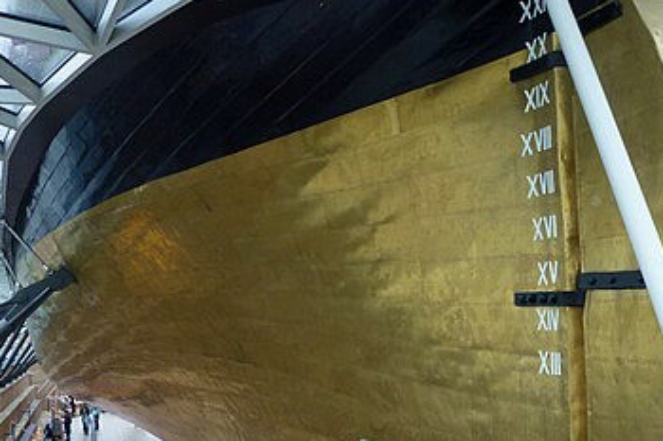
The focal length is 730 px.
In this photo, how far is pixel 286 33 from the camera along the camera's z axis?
6.26 meters

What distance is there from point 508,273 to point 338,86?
2114 mm

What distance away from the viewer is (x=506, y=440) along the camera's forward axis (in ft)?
15.6

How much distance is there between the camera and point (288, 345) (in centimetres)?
714

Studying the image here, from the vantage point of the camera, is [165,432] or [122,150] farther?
[165,432]

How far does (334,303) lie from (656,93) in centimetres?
307

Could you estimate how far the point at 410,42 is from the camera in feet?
17.6

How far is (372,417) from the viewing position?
6166 mm

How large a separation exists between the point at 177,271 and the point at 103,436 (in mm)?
43052

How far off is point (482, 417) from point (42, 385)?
6808cm

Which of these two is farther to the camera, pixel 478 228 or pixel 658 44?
pixel 478 228

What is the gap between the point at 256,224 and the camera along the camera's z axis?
22.5ft

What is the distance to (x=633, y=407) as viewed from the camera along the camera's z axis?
4.06 m

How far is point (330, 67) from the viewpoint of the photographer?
5918 mm

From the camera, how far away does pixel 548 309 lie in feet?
14.9

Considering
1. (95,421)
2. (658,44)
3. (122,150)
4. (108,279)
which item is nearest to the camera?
(658,44)

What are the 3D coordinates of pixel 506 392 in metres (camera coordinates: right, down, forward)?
(1.11, 1.10, 4.77)

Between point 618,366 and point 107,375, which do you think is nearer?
point 618,366

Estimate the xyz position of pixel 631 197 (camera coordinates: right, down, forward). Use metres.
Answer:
(1.45, -0.11, 3.73)

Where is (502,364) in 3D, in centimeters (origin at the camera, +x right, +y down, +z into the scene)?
(109, 93, 480)

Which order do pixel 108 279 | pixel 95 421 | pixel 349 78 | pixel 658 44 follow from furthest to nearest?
1. pixel 95 421
2. pixel 108 279
3. pixel 349 78
4. pixel 658 44

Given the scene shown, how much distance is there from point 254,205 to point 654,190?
3.63 m

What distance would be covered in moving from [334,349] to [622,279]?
286 centimetres
